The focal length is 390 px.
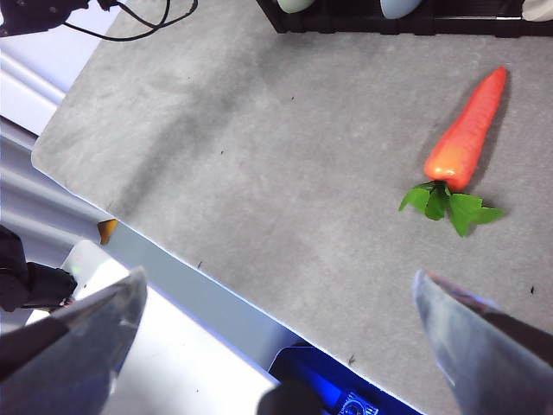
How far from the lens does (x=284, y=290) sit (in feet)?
1.376

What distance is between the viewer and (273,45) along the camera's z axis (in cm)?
56.8

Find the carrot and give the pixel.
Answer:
(462, 143)

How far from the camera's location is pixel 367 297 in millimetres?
377

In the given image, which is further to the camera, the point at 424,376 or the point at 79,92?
the point at 79,92

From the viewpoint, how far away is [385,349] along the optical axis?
0.353 metres

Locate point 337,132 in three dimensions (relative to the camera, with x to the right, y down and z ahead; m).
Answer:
(0.064, -0.087, 0.460)

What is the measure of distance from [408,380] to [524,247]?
5.90 inches

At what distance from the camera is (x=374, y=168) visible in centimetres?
42.1

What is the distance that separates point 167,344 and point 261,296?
0.431 feet

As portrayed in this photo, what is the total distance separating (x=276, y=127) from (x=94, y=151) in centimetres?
37.0

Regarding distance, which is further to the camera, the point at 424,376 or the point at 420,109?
the point at 420,109

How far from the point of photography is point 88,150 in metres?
0.701

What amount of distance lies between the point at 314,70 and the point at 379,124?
133 mm

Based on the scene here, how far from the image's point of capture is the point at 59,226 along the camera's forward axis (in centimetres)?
188.9

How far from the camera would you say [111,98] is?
2.385 ft

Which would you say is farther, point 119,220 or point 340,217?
point 119,220

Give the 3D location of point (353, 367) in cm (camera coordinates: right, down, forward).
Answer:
(6.5, 14.9, 36.0)
